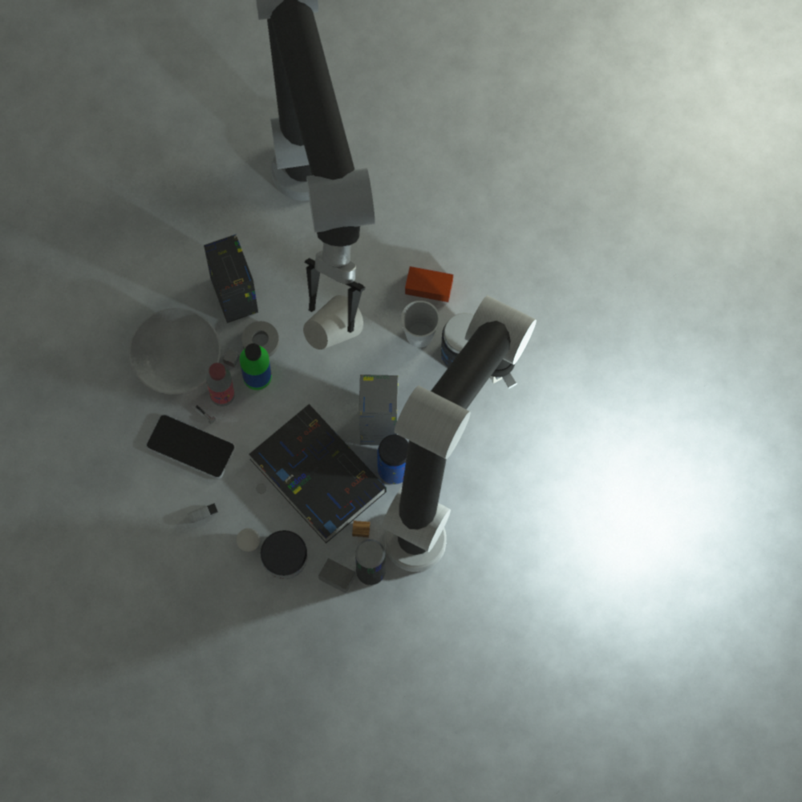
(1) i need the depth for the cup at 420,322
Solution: Approximately 4.35 m
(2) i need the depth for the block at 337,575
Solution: Approximately 4.17 m
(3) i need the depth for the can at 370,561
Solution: Approximately 4.07 m
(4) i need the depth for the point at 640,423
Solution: Approximately 4.29 m
